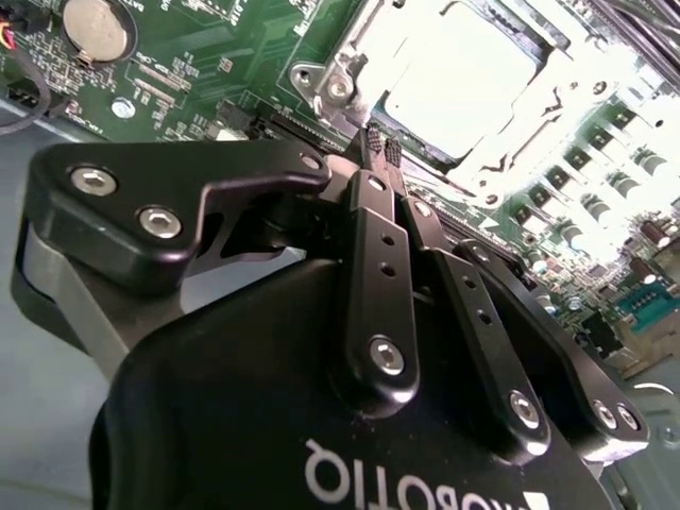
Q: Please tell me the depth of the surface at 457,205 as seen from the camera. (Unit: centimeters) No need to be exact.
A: 19 centimeters
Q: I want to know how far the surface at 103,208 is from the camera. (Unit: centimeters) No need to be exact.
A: 7 centimeters
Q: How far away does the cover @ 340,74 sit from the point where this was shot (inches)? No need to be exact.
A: 6 inches
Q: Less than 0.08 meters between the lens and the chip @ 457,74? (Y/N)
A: N
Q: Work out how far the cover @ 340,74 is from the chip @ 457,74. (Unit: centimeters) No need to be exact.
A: 4 centimeters
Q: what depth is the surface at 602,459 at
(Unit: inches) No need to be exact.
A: 4 inches
